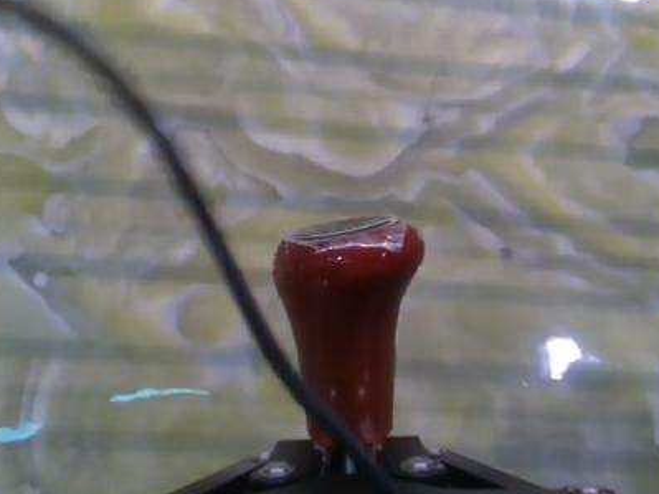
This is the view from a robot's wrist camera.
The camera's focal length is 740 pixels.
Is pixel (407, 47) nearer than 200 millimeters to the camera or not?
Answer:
No.
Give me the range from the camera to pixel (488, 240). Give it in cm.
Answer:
38.0 centimeters.
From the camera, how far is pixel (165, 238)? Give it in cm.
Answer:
36.9 centimeters.
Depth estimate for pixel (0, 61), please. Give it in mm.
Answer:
377 millimeters.
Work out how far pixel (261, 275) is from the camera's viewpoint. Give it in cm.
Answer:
36.9 centimeters.
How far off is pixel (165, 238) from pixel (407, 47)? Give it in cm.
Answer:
16.0 centimeters.
